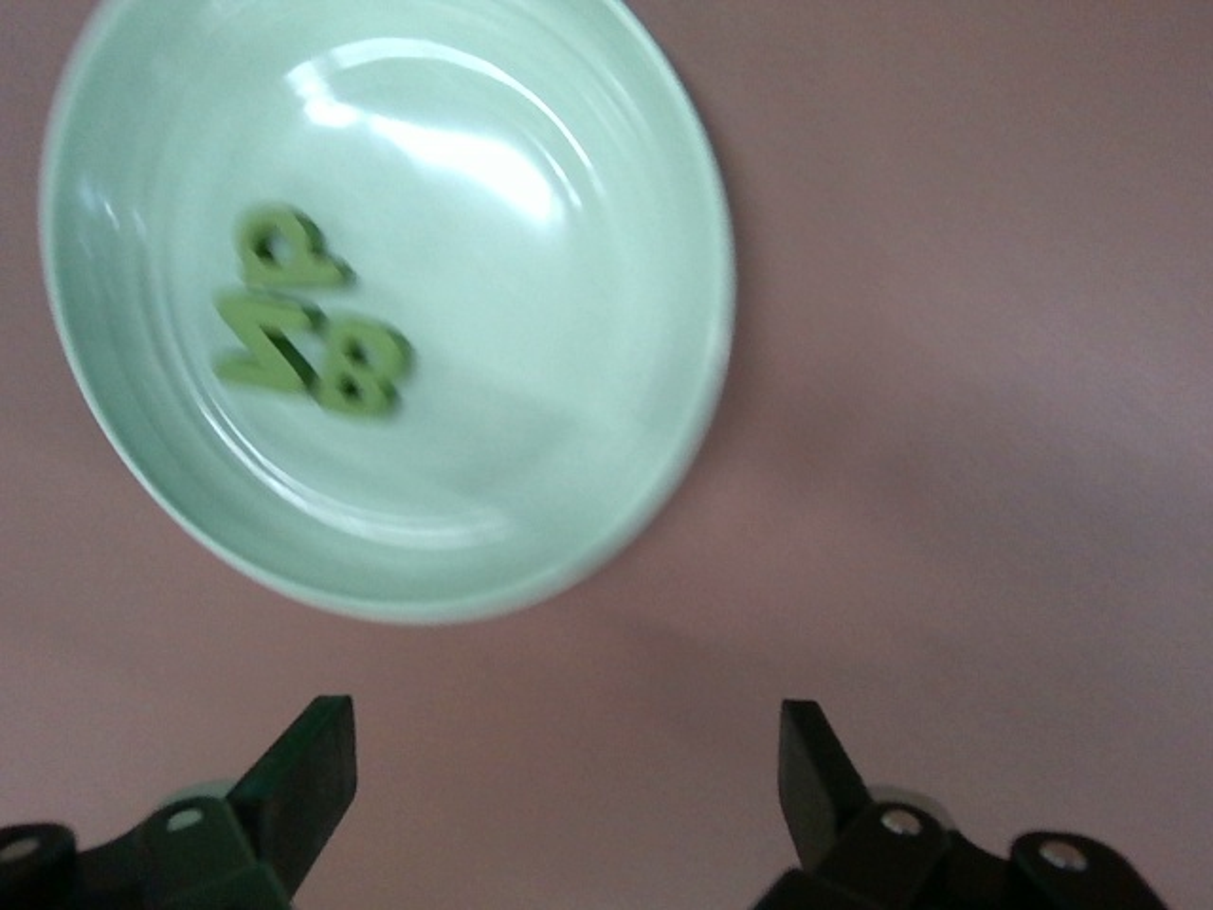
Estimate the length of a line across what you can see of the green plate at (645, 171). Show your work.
Actual size ~ 19.9 cm
Opposite edges: (54, 311), (732, 311)
Apparent size = 732 - 54 = 678 px
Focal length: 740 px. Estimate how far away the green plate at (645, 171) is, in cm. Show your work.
Depth = focal length * actual size / apparent size = 740 * 19.9 / 678 = 21.7 cm
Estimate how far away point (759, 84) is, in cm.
20.3
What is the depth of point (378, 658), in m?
0.267
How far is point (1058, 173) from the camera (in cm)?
20.1
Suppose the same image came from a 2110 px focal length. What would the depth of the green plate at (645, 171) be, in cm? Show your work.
Depth = focal length * actual size / apparent size = 2110 * 19.9 / 678 = 61.9 cm
